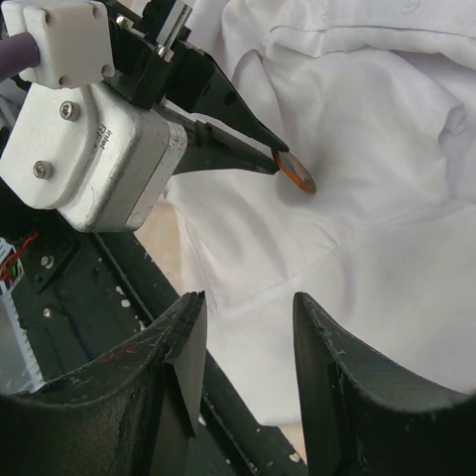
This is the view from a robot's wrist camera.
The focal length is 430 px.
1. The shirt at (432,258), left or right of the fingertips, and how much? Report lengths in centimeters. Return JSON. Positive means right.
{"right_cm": 10.6}
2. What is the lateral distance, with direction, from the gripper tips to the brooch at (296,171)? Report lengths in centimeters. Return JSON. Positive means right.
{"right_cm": 3.0}
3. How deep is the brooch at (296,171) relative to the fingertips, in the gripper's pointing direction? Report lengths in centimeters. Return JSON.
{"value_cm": 14.1}
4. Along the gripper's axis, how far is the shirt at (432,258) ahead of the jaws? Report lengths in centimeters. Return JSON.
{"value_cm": 7.3}
